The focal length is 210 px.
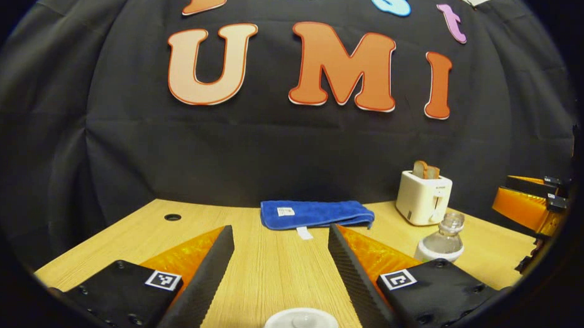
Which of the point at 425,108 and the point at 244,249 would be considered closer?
the point at 244,249

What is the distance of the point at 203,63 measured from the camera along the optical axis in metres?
0.537

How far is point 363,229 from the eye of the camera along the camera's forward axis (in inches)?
21.94

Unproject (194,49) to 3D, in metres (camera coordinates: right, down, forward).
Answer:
(-0.325, -0.428, 0.513)

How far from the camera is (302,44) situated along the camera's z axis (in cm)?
55.0

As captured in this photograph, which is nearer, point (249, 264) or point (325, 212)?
point (249, 264)

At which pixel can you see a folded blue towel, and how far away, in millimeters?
[317, 214], 620 millimeters

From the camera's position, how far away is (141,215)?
0.510 m

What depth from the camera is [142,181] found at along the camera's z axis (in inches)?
24.27

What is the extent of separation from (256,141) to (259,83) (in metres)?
0.211

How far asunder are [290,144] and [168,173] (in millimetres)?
457

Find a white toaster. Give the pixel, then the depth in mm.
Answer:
(422, 196), 498 mm

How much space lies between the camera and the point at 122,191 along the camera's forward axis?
565mm

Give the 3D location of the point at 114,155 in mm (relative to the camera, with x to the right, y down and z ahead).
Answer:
(-640, -12, 517)

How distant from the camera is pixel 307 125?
632mm

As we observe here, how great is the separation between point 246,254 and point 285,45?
2.283 feet

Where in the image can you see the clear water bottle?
(444,239)

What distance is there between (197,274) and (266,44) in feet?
2.232

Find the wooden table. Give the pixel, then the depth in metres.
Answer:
[266,271], 0.365 metres

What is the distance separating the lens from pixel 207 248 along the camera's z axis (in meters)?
0.110
